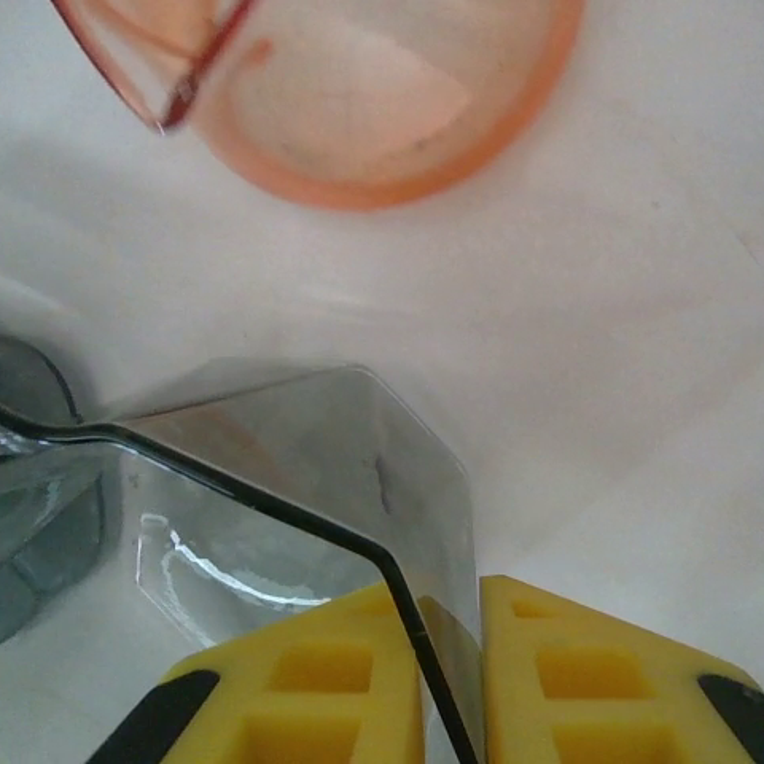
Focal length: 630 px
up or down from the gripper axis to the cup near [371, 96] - up
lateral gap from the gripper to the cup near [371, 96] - left 2 centimetres
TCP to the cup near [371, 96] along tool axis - 11 centimetres
